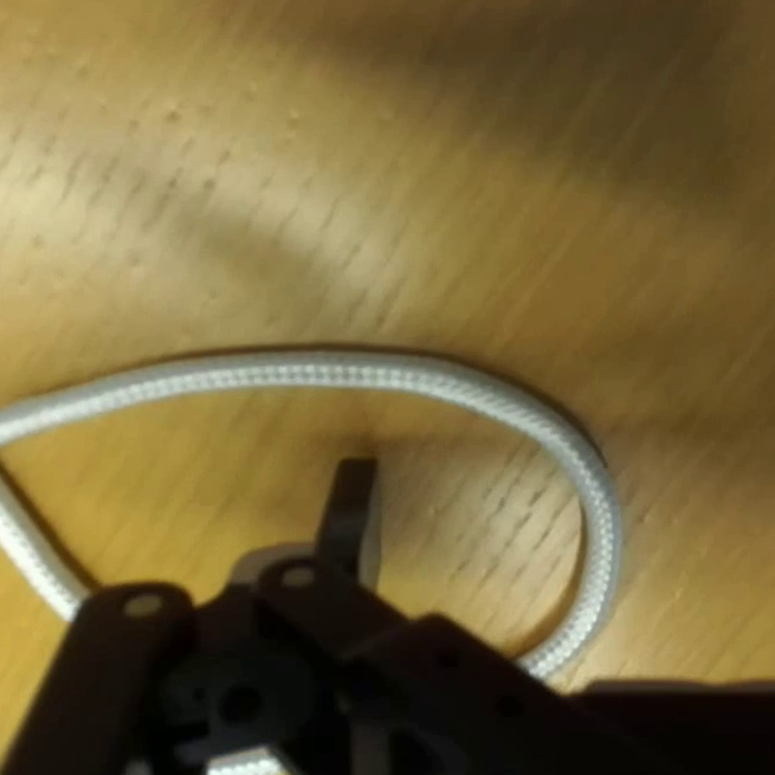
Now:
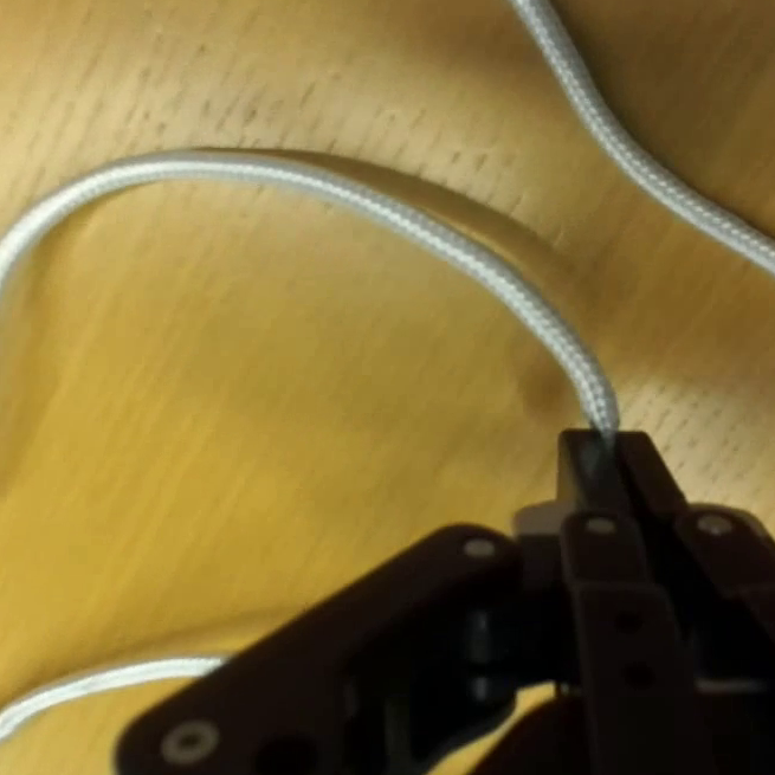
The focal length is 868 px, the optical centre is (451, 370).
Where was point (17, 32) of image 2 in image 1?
out of view
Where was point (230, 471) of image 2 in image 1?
out of view
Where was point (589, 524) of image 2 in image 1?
on the gripper
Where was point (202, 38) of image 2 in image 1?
out of view
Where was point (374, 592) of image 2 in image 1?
on the gripper
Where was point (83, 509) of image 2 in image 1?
out of view
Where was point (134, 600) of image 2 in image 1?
out of view
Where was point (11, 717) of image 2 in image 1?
out of view
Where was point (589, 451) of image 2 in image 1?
on the gripper
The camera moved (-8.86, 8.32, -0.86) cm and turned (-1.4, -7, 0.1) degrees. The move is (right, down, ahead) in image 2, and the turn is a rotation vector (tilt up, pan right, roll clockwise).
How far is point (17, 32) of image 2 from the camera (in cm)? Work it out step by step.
In image 1: out of view, so can't triangulate
Estimated depth: about 19.0 cm
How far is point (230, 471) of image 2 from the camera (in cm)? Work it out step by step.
In image 1: out of view, so can't triangulate
Estimated depth: about 21.7 cm
